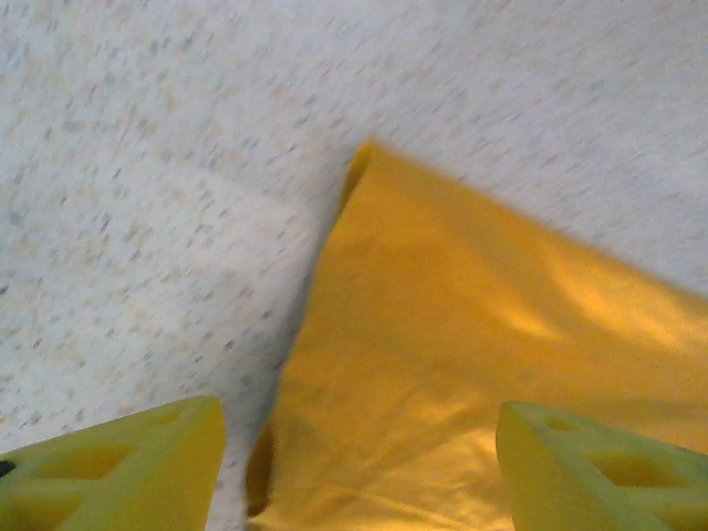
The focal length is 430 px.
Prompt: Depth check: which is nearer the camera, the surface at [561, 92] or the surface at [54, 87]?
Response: The surface at [54, 87] is the nearer one.

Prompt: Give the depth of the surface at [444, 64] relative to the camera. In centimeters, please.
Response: That's 20.6 cm.

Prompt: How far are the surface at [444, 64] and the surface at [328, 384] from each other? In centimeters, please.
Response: 15.8 cm or so.

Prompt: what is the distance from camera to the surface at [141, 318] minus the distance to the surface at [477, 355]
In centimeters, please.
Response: Roughly -3.7 cm.

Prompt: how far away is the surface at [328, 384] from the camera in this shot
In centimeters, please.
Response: 17.4 cm.

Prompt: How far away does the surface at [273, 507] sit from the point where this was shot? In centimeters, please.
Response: It's roughly 16.1 cm from the lens.

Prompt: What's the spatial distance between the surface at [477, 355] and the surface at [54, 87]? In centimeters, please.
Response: Somewhere around 20.1 cm.

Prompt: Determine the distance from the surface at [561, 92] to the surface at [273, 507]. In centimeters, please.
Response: I'd say 23.9 cm.

